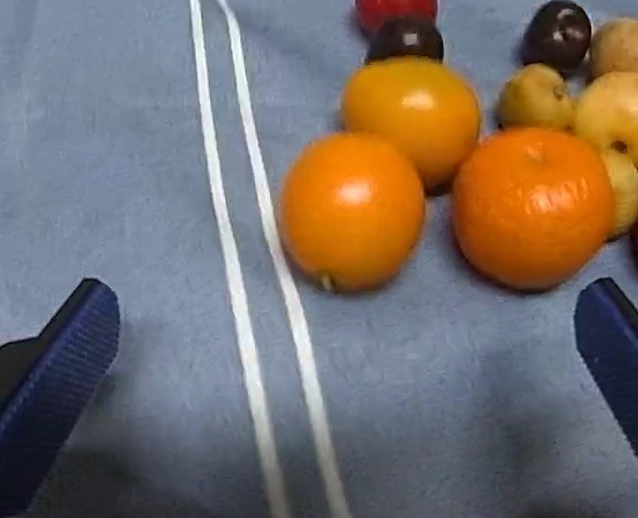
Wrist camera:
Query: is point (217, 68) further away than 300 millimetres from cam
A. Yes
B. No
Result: B
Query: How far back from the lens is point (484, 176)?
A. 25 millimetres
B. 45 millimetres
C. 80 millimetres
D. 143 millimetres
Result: D
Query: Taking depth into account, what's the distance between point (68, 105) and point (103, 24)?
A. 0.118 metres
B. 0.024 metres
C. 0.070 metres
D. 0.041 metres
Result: D
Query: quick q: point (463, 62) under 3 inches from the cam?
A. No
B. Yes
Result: A
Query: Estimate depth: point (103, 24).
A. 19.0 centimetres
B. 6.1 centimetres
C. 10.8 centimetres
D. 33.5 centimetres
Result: A
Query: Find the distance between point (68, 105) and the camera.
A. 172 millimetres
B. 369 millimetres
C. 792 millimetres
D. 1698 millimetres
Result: A
